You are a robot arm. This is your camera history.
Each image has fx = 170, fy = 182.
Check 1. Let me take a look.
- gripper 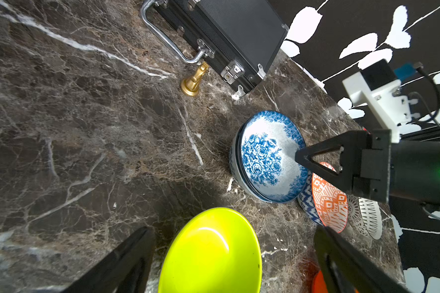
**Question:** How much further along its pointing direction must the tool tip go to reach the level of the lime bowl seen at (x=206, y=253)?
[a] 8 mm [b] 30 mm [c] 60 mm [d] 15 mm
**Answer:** c

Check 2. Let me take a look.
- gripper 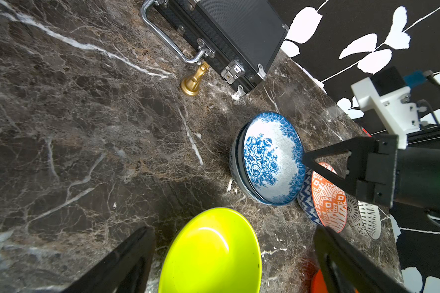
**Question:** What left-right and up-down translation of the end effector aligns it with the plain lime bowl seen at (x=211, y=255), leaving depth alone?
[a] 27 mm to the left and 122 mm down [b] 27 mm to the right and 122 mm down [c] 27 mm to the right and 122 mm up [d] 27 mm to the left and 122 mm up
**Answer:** a

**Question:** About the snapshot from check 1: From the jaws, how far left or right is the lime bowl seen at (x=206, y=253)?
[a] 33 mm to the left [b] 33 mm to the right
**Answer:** a

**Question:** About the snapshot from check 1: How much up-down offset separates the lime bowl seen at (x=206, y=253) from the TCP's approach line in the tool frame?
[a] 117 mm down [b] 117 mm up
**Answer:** a

